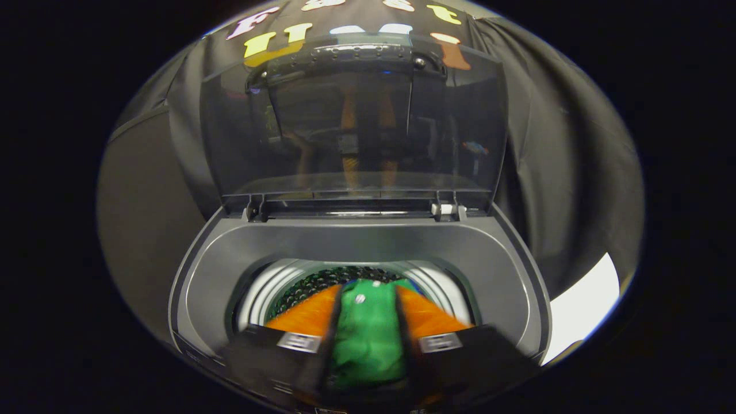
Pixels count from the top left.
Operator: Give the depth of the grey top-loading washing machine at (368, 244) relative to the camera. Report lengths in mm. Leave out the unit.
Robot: 220
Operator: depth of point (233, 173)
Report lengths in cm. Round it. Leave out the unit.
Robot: 19
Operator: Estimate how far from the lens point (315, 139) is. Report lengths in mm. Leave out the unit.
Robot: 173
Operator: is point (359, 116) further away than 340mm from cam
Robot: no
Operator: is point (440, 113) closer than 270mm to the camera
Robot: yes
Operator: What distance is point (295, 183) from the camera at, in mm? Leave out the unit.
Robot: 208
